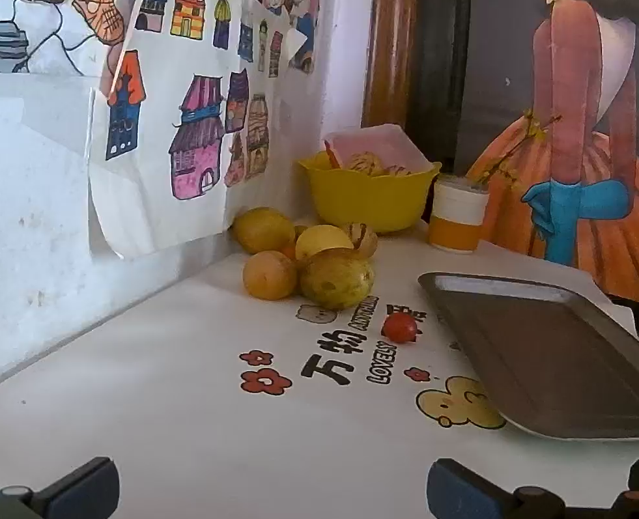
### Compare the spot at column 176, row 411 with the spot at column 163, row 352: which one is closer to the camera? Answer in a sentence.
Pretty sure it's the spot at column 176, row 411.

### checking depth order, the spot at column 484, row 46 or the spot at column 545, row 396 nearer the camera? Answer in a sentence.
It looks like the spot at column 545, row 396 is nearer.

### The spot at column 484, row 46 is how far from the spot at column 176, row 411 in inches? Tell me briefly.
About 38.3 inches apart.

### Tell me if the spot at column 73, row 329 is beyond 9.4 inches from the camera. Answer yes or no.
yes

